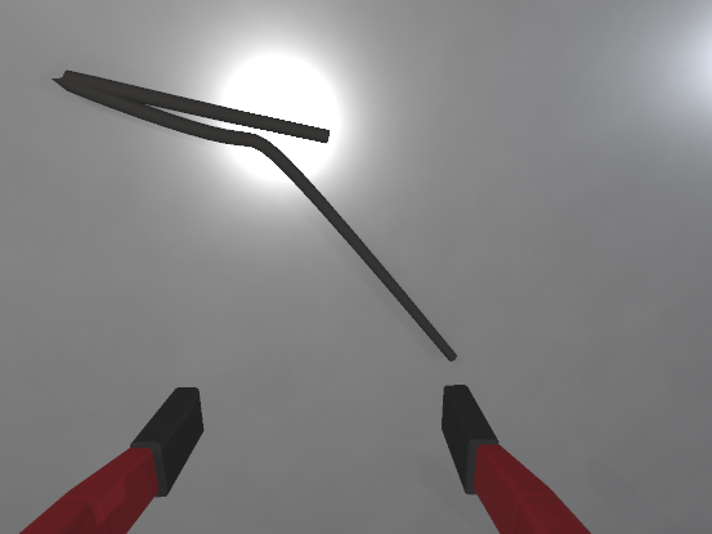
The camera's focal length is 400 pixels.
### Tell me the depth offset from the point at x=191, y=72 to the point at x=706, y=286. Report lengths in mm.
112 mm

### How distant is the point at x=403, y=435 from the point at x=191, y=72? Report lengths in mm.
273 mm

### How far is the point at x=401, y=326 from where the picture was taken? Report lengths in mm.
260 mm

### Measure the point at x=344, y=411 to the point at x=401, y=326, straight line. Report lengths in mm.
78 mm

